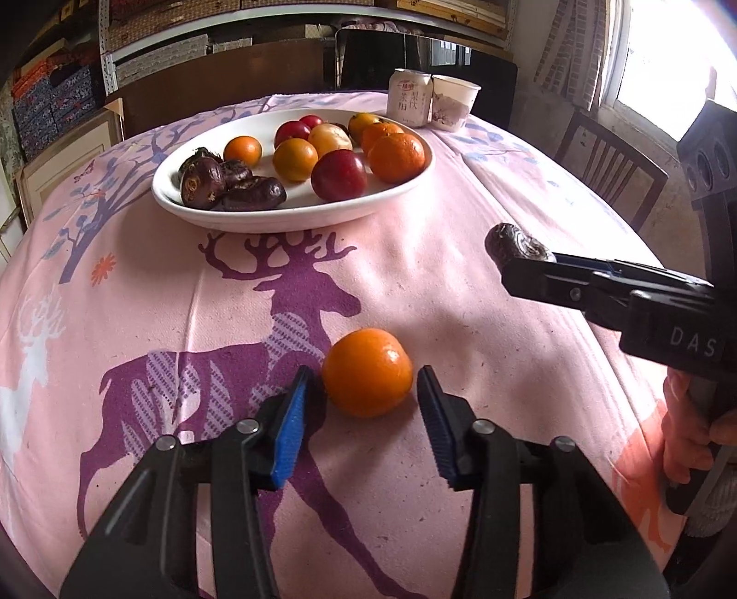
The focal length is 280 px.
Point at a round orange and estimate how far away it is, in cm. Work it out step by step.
Location: (367, 369)
Edges: (330, 398), (403, 349)
Span in the image = sqrt((403 - 330)**2 + (398 - 349)**2) = 88 px
Real span ~ 3.5 cm
Depth = focal length * real span / span in the image = 280 * 3.5 / 88 = 11.1 cm
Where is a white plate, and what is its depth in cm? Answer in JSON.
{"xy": [303, 211], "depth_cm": 14.5}
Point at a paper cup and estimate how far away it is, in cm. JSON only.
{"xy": [454, 96], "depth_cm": 31.1}
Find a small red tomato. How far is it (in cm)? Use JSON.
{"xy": [339, 173], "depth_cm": 17.3}
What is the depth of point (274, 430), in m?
0.08
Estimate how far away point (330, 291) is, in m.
0.16
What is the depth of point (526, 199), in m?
0.25
